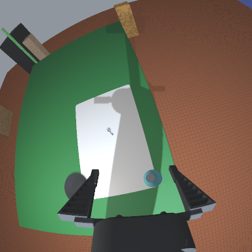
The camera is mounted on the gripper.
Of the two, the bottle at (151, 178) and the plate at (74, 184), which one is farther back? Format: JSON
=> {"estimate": "plate"}
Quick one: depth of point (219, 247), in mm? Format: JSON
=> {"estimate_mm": 888}
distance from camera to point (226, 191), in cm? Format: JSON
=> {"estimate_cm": 112.6}
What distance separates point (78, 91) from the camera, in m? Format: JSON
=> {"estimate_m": 0.947}
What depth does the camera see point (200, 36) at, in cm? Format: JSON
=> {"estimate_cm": 199.9}
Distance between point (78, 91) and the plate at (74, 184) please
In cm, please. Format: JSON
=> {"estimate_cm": 61.2}
